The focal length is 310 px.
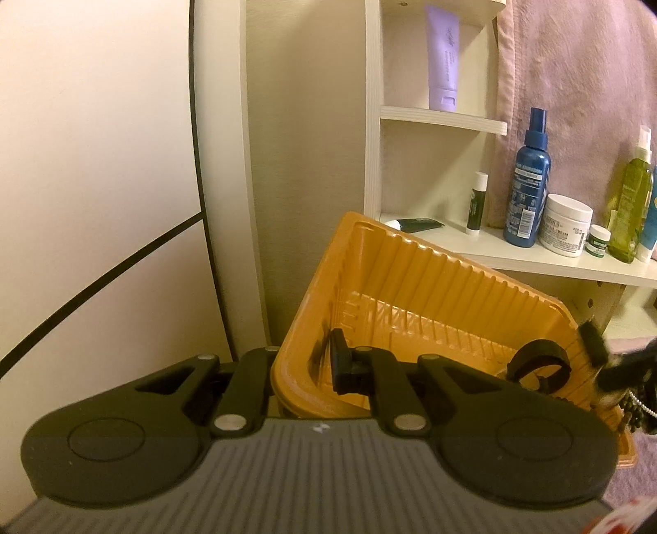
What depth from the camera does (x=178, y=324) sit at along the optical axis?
338 millimetres

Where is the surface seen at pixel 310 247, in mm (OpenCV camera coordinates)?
(-22, -27, 458)

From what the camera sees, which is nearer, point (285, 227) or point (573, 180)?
point (573, 180)

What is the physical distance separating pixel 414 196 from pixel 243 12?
11.62 inches

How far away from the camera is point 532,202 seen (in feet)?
0.874

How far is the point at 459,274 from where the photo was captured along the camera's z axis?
233 mm

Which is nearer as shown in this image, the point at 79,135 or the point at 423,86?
the point at 79,135

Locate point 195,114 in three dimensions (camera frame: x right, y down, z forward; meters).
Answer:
(-0.149, -0.172, 0.297)

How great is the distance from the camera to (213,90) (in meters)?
0.277

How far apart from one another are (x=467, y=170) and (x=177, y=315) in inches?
15.41

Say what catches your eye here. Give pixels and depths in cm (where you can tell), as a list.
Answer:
- black band (538, 362)
- orange plastic tray (431, 288): 24.1 cm
- green bottle (630, 206)
- pale wall panel (103, 164): 21.0 cm
- white jar (567, 224): 25.6 cm
- purple tube (444, 54): 20.5 cm

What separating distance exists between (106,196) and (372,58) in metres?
0.258

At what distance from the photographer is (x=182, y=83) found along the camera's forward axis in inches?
10.81

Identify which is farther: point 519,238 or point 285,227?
point 285,227

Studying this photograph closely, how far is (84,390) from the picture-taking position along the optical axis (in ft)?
0.659

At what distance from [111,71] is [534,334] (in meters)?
0.468

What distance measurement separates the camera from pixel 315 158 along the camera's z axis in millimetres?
395

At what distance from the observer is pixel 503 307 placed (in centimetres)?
23.6
